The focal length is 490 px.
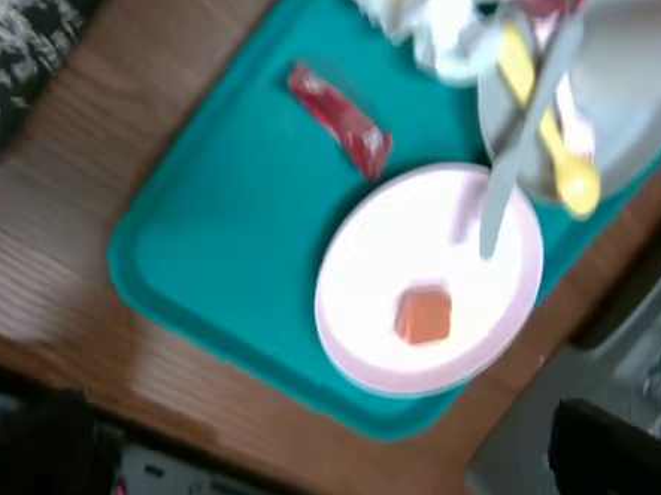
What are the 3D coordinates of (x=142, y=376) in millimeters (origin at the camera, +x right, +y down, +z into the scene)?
(-136, 93, 348)

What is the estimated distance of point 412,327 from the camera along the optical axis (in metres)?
0.365

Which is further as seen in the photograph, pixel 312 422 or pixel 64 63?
pixel 312 422

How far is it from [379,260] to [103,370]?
0.212 meters

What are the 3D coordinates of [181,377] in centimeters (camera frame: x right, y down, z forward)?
(-11.0, 9.7, 35.7)

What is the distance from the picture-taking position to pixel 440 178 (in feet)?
1.125

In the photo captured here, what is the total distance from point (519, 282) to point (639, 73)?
0.172m

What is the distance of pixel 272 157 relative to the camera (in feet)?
1.038

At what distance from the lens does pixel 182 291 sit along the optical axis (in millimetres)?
331

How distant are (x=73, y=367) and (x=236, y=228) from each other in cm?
14.9

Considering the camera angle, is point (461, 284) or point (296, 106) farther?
point (461, 284)

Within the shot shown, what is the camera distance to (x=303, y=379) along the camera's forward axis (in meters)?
0.382

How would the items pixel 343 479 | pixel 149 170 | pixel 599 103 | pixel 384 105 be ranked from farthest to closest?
pixel 343 479 > pixel 599 103 > pixel 384 105 > pixel 149 170

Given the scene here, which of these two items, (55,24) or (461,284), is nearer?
(55,24)

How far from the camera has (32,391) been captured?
32.7 centimetres

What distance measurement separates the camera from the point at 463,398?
443 millimetres

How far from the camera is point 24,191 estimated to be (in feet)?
0.934

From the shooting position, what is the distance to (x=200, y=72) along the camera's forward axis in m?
0.289

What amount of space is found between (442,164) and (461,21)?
10.0 centimetres

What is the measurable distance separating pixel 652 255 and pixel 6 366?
51.8cm

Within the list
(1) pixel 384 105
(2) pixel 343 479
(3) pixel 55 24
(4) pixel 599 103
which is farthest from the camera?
(2) pixel 343 479

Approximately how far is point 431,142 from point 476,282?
0.123 meters

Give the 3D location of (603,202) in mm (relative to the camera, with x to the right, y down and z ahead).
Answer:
(223, -37, 397)
